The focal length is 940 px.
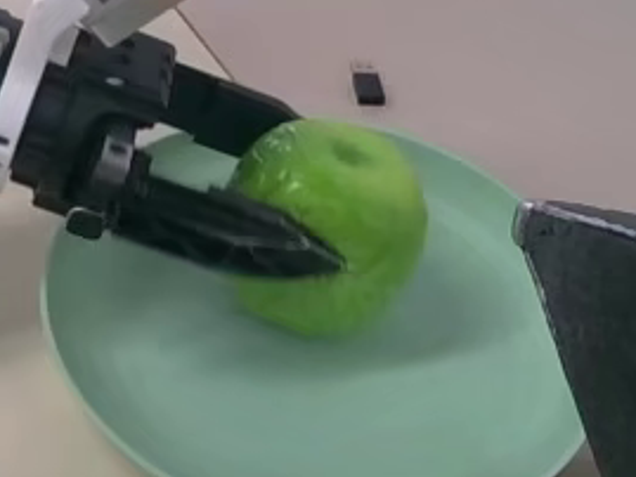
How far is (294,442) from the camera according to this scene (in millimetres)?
311

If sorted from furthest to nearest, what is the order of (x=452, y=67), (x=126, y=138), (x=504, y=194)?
(x=452, y=67)
(x=504, y=194)
(x=126, y=138)

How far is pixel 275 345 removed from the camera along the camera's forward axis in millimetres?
339

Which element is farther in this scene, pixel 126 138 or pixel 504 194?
pixel 504 194

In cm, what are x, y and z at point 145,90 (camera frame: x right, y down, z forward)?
(-5.5, -4.7, 29.3)

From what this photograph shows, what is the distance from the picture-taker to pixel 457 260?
0.381 metres

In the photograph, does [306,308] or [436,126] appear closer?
[306,308]

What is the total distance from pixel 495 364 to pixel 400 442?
50mm

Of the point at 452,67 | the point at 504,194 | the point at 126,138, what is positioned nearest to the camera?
the point at 126,138

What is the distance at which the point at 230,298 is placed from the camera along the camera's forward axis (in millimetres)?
350

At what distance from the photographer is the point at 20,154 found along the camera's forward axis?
0.282 m

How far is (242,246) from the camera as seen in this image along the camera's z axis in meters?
0.306

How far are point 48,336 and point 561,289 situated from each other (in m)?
0.233

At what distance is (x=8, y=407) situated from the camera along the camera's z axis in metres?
0.309

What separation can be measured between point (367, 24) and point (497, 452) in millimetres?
290

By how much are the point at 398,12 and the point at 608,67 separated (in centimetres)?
11.8

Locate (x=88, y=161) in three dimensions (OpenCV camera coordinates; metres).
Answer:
(-0.072, -0.024, 0.288)

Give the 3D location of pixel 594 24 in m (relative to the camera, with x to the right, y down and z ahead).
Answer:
(0.162, -0.129, 0.580)

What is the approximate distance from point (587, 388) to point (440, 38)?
1.504 feet

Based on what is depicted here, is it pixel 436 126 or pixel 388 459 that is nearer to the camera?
pixel 388 459

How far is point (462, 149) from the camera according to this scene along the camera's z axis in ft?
1.509

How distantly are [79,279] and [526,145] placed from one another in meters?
0.240

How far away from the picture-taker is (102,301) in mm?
331
